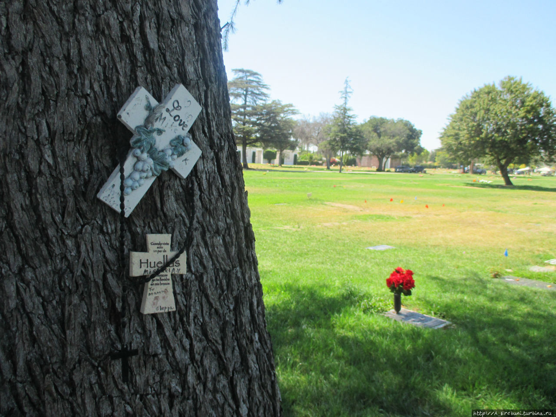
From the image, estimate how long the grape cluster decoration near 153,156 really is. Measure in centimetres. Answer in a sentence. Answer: The physical length of the grape cluster decoration near 153,156 comes to roughly 12.1 centimetres.
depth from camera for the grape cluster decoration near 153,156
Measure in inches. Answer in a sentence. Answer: The estimated depth of the grape cluster decoration near 153,156 from the camera is 30.6 inches.
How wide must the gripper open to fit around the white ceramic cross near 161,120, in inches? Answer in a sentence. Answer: The true width of the white ceramic cross near 161,120 is 5.3 inches.
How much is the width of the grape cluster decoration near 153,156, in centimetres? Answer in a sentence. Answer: A grasp on the grape cluster decoration near 153,156 requires a jaw opening of about 7.6 centimetres.
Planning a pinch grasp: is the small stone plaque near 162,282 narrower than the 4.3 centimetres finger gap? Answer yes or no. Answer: no
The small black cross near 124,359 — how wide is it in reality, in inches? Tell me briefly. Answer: The small black cross near 124,359 is roughly 1.6 inches across.
